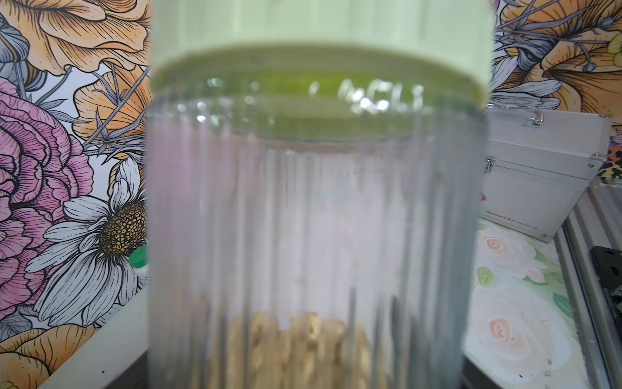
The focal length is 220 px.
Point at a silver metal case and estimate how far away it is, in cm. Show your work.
Position in the image: (538, 174)
Edge pixels: (539, 239), (549, 110)
Size in pixels = sqrt((549 - 539)^2 + (239 - 110)^2) = 129 px
True size ≈ 22.3 cm
Depth = focal length * true size / size in pixels = 220 * 22.3 / 129 = 38.0 cm
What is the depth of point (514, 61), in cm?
44.7
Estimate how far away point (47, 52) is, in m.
0.328
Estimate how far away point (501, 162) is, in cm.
38.4
